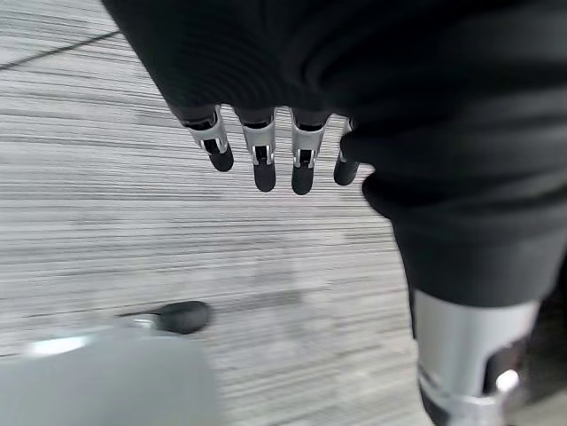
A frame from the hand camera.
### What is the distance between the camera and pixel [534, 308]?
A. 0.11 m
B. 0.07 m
B

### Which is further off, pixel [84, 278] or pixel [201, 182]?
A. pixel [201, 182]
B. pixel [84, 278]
A

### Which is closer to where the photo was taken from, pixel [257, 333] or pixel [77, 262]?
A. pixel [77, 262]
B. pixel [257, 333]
A

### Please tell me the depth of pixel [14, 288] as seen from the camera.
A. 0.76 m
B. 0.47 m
B

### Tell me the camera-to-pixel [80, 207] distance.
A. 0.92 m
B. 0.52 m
B

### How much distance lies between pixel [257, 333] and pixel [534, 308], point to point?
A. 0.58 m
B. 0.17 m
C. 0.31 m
A

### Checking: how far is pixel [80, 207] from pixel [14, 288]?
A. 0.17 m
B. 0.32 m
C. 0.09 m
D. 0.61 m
A

